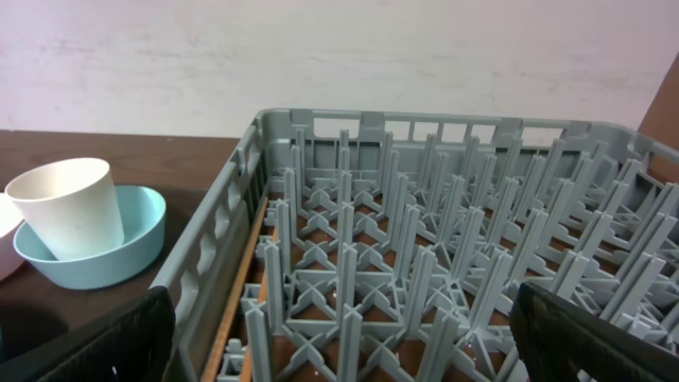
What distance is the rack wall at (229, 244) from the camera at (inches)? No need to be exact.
Roughly 11 in.
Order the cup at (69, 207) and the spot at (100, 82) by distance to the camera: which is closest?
The cup at (69, 207).
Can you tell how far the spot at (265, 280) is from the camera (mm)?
Roughly 254 mm.
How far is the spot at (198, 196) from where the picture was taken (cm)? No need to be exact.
Roughly 44 cm.
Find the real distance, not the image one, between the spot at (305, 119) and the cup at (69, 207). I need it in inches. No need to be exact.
Roughly 10 in.
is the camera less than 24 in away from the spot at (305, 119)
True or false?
True.
